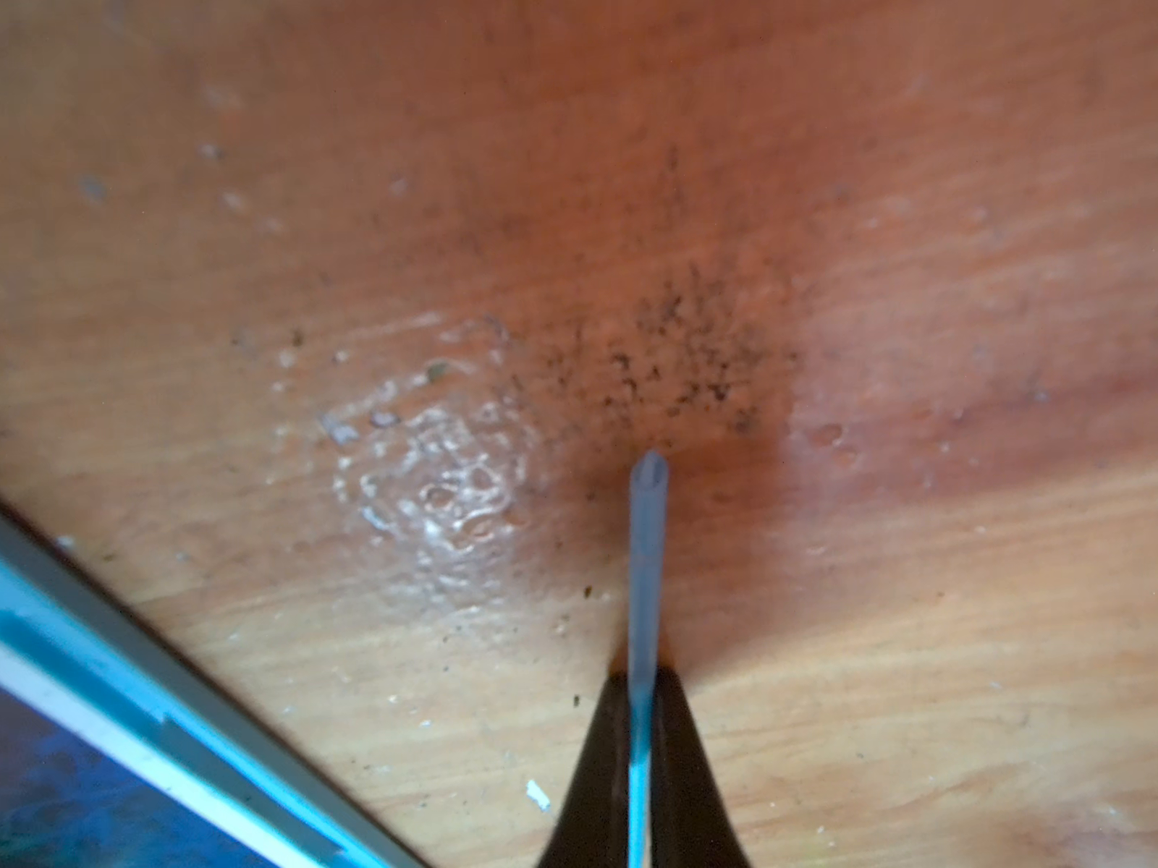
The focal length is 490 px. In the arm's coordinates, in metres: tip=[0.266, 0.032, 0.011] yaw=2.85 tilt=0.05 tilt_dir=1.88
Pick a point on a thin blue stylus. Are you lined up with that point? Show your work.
Thin blue stylus: pixel (649, 540)
Going straight down, the gripper lands at: (647, 701)
Gap right in the picture ~ 0.001 m
Gap up in the picture ~ 0.040 m
Picture right, in the arm's axes = (cos(yaw), sin(yaw)) = (cos(2.85), sin(2.85)) = (-0.958, 0.287)
Picture up, in the arm's axes = (-sin(yaw), cos(yaw)) = (-0.287, -0.958)
Move = gap right * picture right + gap up * picture up = 0.001 * (-0.958, 0.287) + 0.040 * (-0.287, -0.958) = (-0.012, -0.038) m
Target = tip + move = (0.266, 0.032) + (-0.012, -0.038) = (0.254, -0.006) m
Length of the move = sqrt((-0.012)**2 + (-0.038)**2) = 0.040 m
Lined up (within 0.02 m)? 0.040 >= 0.02, so no
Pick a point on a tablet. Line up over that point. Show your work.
Tablet: pixel (76, 661)
Going straight down, the gripper lands at: (647, 701)
Gap right in the picture ~ -0.095 m
Gap up in the picture ~ 0.018 m
Picture right, in the arm's axes = (cos(yaw), sin(yaw)) = (cos(2.85), sin(2.85)) = (-0.958, 0.287)
Picture up, in the arm's axes = (-sin(yaw), cos(yaw)) = (-0.287, -0.958)
Move = gap right * picture right + gap up * picture up = -0.095 * (-0.958, 0.287) + 0.018 * (-0.287, -0.958) = (0.086, -0.045) m
Target = tip + move = (0.266, 0.032) + (0.086, -0.045) = (0.352, -0.013) m
Length of the move = sqrt(0.086**2 + (-0.045)**2) = 0.097 m
Already lined up (within 0.02 m)? 0.097 >= 0.02, so no
